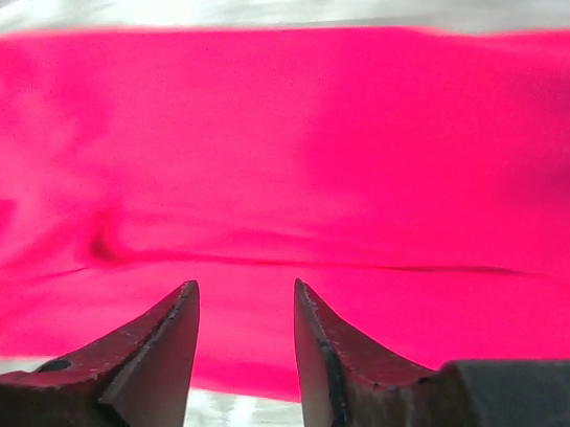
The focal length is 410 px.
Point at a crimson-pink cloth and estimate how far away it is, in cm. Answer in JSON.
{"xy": [399, 169], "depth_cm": 21.2}
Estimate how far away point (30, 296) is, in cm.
32.1
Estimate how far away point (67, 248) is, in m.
0.291
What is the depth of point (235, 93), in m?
0.227
